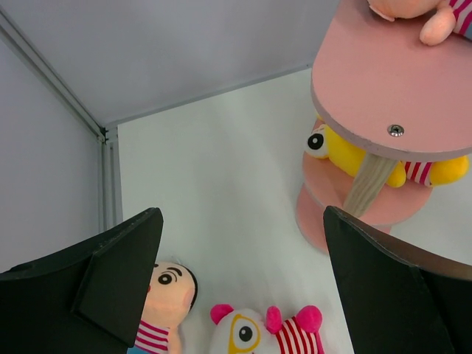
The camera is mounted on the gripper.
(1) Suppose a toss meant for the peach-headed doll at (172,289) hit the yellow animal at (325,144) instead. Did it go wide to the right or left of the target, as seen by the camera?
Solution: right
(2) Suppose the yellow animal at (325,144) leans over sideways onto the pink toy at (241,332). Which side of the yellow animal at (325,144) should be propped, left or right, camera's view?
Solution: left
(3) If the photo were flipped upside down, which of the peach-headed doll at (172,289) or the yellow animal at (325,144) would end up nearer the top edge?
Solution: the peach-headed doll
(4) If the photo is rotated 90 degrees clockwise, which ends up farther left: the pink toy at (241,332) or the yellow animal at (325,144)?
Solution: the pink toy
